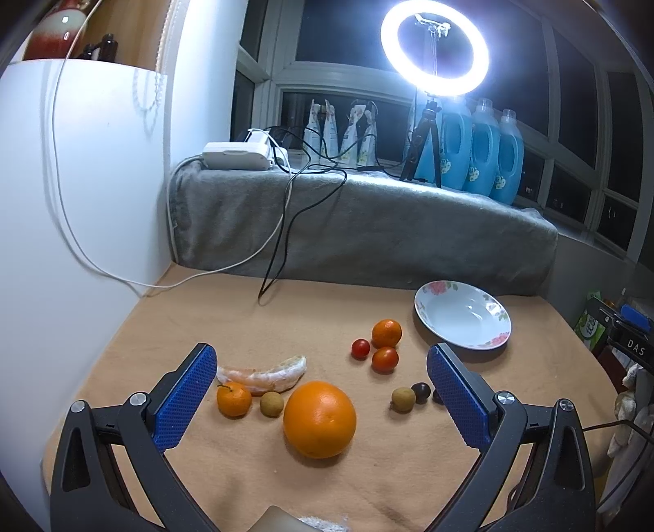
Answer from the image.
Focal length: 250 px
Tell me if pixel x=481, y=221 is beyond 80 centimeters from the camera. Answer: No
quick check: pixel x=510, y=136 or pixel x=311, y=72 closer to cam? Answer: Pixel x=510, y=136
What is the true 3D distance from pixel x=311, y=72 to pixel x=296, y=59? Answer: 10 centimeters
